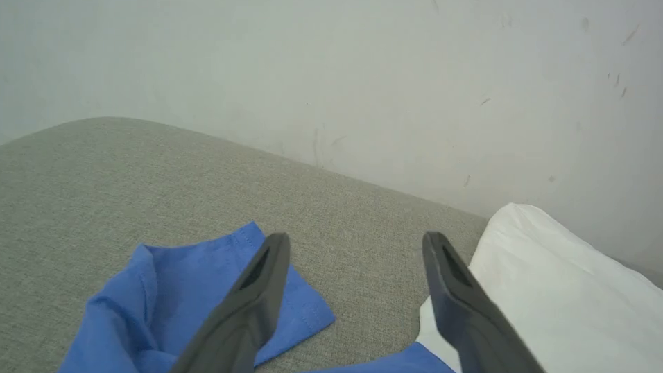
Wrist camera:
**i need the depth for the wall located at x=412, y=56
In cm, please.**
Roughly 49.5 centimeters.

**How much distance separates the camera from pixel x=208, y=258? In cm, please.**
I'd estimate 25.3 centimeters.

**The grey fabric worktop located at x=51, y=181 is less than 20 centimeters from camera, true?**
no

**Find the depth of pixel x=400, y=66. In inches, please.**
About 19.9 inches from the camera.

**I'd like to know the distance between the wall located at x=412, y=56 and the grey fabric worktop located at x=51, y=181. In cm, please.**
They're about 44.2 centimeters apart.

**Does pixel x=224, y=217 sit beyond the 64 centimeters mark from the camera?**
no

